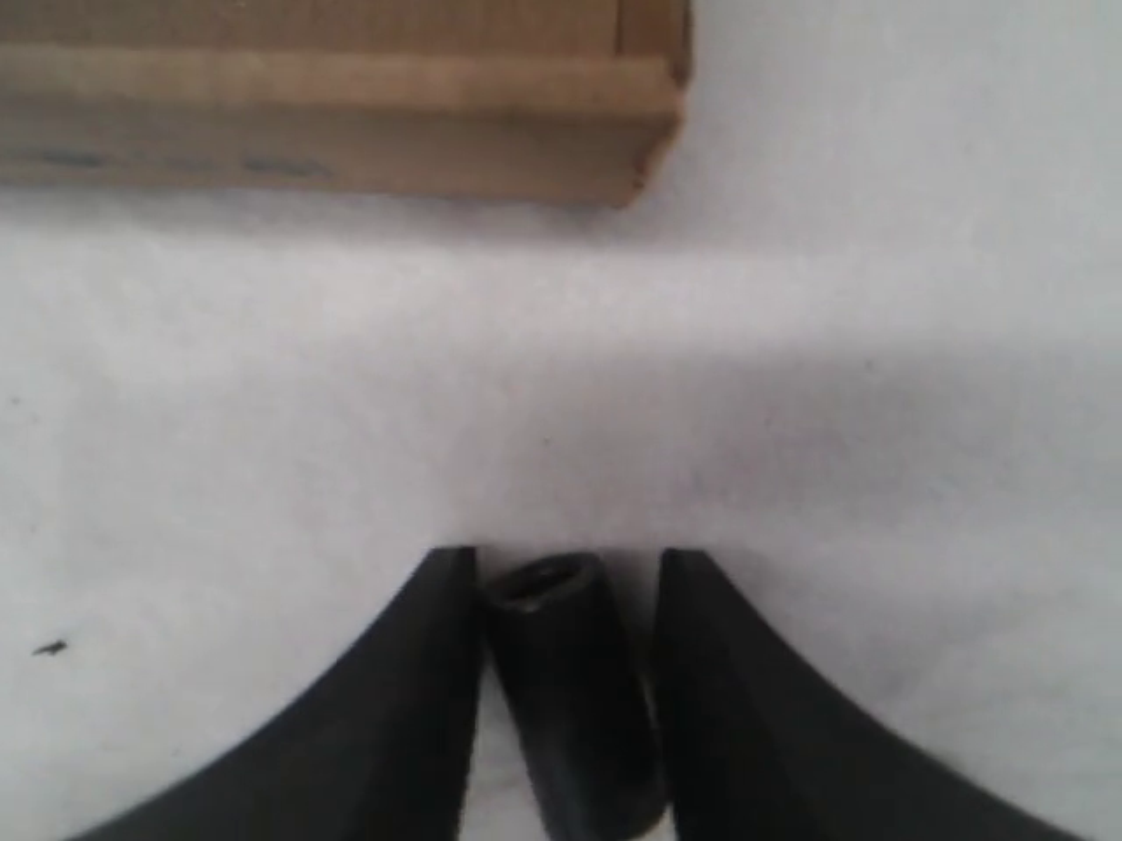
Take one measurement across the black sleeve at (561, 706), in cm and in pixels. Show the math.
Actual size: about 1.6 cm
Edges: (514, 721), (640, 682)
Size in pixels = sqrt((640 - 514)^2 + (721 - 682)^2) = 132 px
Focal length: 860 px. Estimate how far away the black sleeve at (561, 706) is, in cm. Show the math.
Depth = focal length * actual size / size in pixels = 860 * 1.6 / 132 = 10.4 cm
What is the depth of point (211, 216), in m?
0.12
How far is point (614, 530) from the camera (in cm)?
12.3
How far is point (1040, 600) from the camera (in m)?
0.13
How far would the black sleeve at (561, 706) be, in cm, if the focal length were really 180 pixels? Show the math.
Depth = focal length * actual size / size in pixels = 180 * 1.6 / 132 = 2.2 cm
